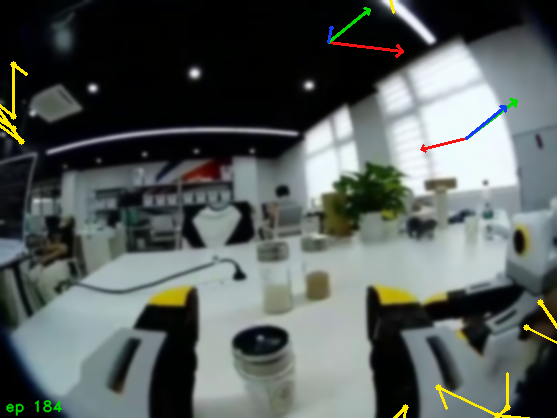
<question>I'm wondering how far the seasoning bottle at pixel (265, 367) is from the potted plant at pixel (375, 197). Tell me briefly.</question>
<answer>About 836 millimeters apart.</answer>
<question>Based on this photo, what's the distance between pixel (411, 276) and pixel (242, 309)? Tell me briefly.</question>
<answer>About 370 millimeters apart.</answer>
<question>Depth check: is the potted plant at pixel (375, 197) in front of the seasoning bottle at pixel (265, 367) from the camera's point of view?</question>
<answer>No</answer>
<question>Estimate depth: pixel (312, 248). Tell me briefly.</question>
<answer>The depth is 345 millimeters.</answer>
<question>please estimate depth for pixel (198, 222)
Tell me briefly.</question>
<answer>Depth: 1168 millimeters.</answer>
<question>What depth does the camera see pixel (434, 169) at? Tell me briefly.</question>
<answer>Approximately 1673 millimeters.</answer>
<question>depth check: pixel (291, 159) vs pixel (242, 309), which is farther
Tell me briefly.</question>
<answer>I'd go with pixel (291, 159).</answer>
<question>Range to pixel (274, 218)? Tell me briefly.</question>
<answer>Looks like 2612 millimeters.</answer>
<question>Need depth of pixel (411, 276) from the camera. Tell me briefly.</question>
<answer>Roughly 350 millimeters from the viewpoint.</answer>
